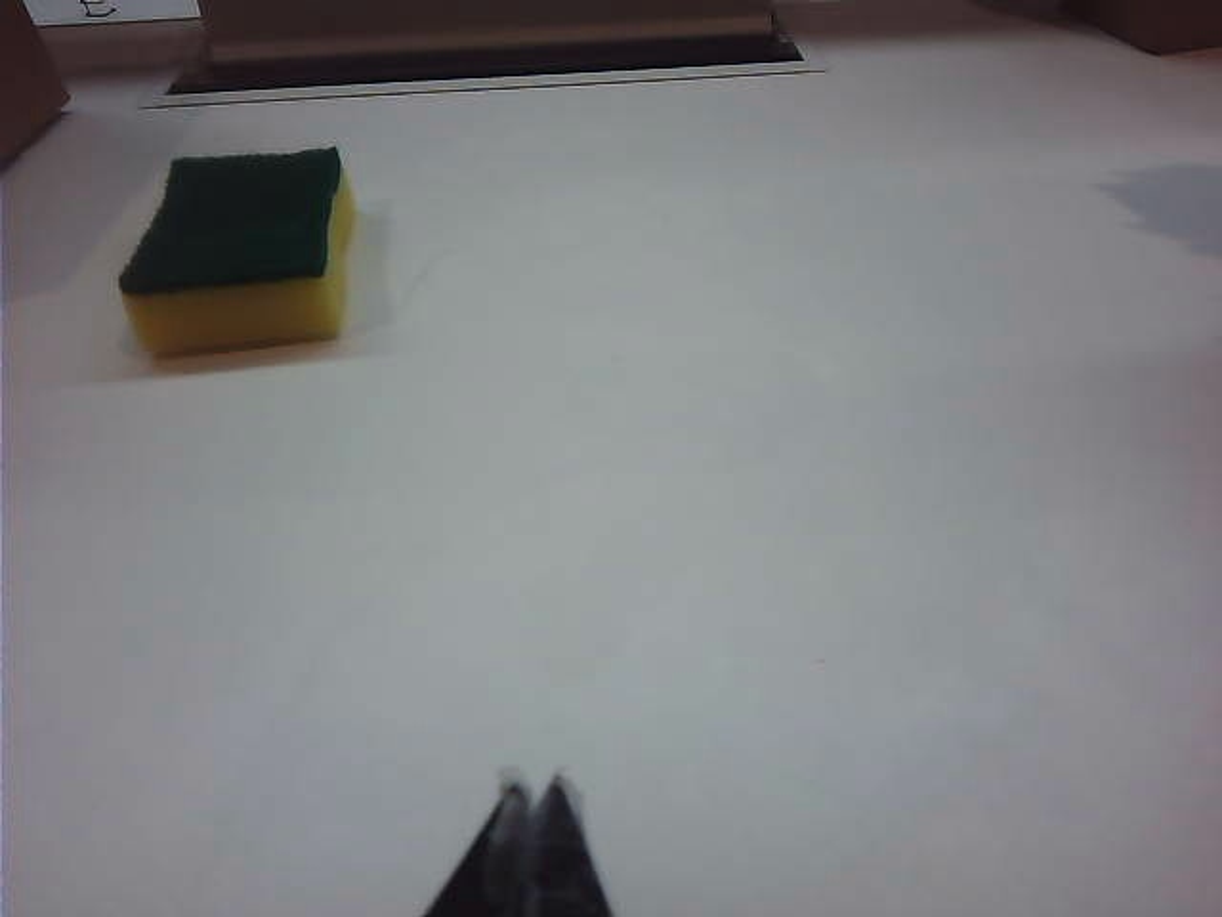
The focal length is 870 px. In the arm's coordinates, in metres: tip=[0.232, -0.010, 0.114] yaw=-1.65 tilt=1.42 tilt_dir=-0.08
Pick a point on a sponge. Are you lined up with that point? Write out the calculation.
Sponge: at (237, 251)
Going straight down, the gripper lands: below the picture
Error right in the picture: about -0.137 m
Error up in the picture: about 0.240 m
Picture right, in the arm's axes = (cos(yaw), sin(yaw)) = (cos(-1.65), sin(-1.65)) = (-0.079, -0.997)
Picture up, in the arm's axes = (-sin(yaw), cos(yaw)) = (0.997, -0.079)
Move = error right * picture right + error up * picture up = -0.137 * (-0.079, -0.997) + 0.240 * (0.997, -0.079) = (0.250, 0.118) m
Target = tip + move = (0.232, -0.010) + (0.250, 0.118) = (0.482, 0.108) m
Length of the move = sqrt(0.250^2 + 0.118^2) = 0.276 m
Lined up (within 0.02 m)? 0.276 >= 0.02, so no
